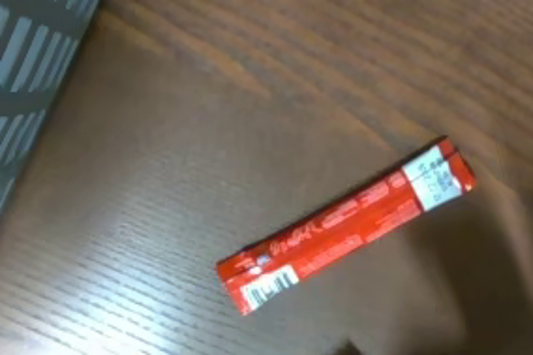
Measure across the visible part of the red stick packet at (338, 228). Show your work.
Real size ≈ 15.6 cm
Opposite edges: (229, 290), (462, 160)
Size in pixels = sqrt((462 - 229)^2 + (290 - 160)^2) = 267 px
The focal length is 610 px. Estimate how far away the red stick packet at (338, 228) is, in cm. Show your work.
Depth = focal length * real size / size in pixels = 610 * 15.6 / 267 = 35.6 cm
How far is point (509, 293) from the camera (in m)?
0.382
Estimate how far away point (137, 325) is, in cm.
36.2
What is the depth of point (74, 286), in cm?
35.4
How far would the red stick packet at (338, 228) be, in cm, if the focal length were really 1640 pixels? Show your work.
Depth = focal length * real size / size in pixels = 1640 * 15.6 / 267 = 95.8 cm
